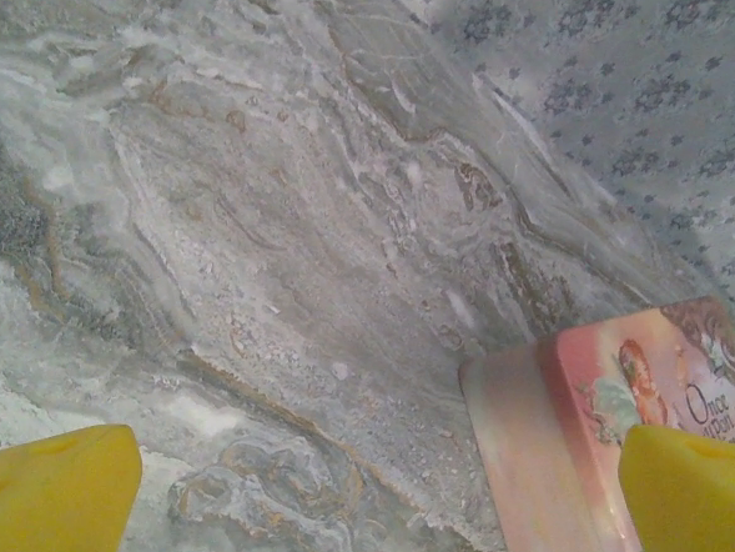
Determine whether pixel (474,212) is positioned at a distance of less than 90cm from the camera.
Yes

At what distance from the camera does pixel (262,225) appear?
About 28.8cm

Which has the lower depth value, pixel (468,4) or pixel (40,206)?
Pixel (40,206)

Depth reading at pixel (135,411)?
About 22.0cm

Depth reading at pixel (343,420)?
About 27.7cm

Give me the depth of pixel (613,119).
About 49.2cm

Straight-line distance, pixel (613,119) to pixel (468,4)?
About 18.7cm

